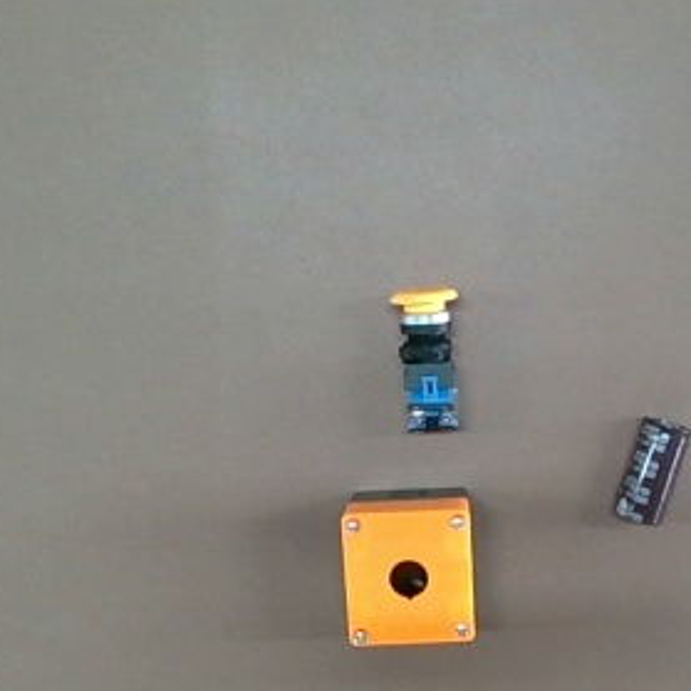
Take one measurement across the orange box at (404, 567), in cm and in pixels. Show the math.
Actual size ≈ 7.1 cm
Endpoints: (346, 570), (472, 564)
Size in the image = √((472 − 346)² + (570 − 564)²) = 126 px
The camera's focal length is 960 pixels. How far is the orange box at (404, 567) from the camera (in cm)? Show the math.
Depth = focal length × actual size / size in the image = 960 × 7.1 / 126 = 54.1 cm
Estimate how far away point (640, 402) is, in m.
0.582
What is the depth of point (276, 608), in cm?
60.6
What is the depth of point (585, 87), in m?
0.543
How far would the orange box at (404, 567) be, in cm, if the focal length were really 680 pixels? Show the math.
Depth = focal length × actual size / size in the image = 680 × 7.1 / 126 = 38.3 cm
